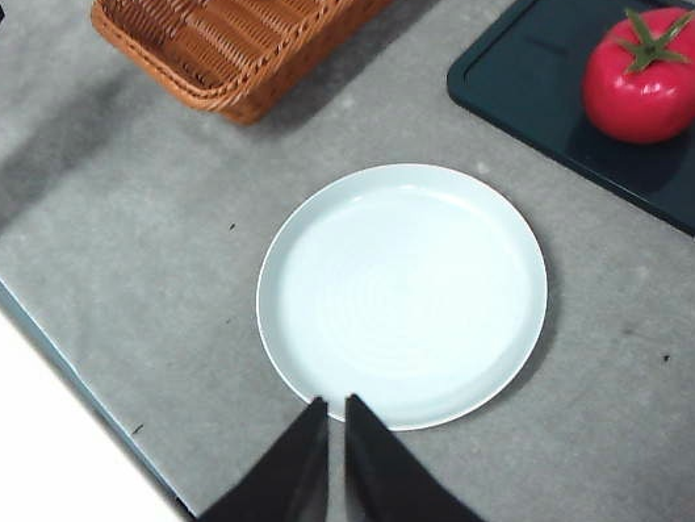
the wicker basket near (245, 25) depth estimate (inches):
20.9
the pale grey plate near (401, 296) depth estimate (inches):
15.4
the dark flat tray near (559, 79) depth estimate (inches):
17.4
the tomato near (652, 75) depth estimate (inches):
14.1
the point at (661, 12) depth estimate (inches):
14.8
the point at (661, 491) depth estimate (inches):
12.5
